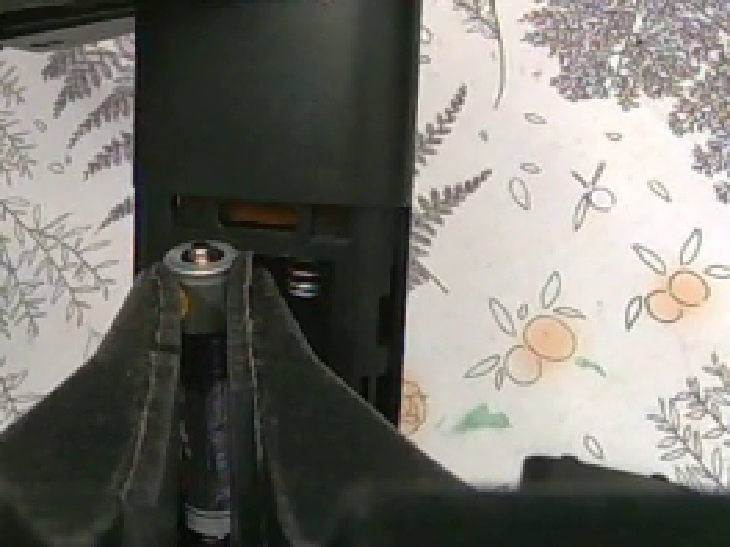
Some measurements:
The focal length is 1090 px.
Looking through the camera, the black remote control at column 283, row 92 is about 13.9 centimeters away.
Measured in 3D, the distance from the spot at pixel column 217, row 495 to the black remote control at column 283, row 92 is 5.1 centimeters.
Looking through the camera, the spot at pixel column 706, row 404 is about 27.3 centimeters away.
Measured from the camera, the spot at pixel column 56, row 352 is 29.2 centimeters away.
The distance from the camera to the spot at pixel column 595, row 128 is 30.4 centimeters.
The spot at pixel column 217, row 495 appears at a camera distance of 12.7 centimeters.
A string stretched from the spot at pixel column 706, row 404 to the spot at pixel column 595, row 128 would measure 7.9 centimeters.
